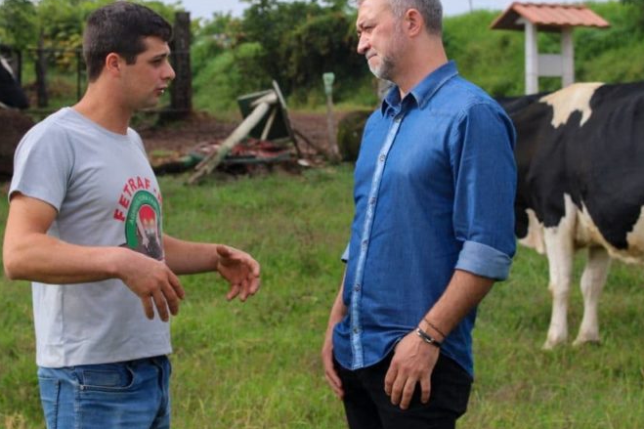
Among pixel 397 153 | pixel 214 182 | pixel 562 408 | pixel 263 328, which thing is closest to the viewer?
pixel 397 153

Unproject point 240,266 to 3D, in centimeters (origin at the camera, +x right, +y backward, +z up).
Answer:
(-23, -290, -15)

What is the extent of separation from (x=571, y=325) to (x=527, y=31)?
4202 mm

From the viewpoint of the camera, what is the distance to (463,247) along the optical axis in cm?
254

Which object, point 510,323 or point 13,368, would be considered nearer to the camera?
point 13,368

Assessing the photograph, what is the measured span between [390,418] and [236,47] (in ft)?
73.8

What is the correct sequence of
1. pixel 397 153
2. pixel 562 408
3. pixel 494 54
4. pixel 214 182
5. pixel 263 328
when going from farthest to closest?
pixel 494 54 > pixel 214 182 > pixel 263 328 > pixel 562 408 > pixel 397 153

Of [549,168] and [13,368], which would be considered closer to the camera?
[13,368]

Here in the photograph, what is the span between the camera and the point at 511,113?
281 inches

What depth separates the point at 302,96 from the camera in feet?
76.1

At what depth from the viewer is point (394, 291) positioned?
104 inches

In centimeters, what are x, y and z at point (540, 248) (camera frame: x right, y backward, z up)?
(145, -681, -23)

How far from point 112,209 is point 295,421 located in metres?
2.27

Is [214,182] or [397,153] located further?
[214,182]

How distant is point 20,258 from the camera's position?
2.27m

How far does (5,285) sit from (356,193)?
516 centimetres

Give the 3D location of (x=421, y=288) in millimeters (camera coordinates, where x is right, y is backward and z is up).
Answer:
(255, -2627, -189)

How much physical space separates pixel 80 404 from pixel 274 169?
10.6 meters

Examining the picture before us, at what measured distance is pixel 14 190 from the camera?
7.85 feet

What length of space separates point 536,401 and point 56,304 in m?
3.08

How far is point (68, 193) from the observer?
2.51m

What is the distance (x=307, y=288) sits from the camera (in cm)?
721

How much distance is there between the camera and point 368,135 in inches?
115
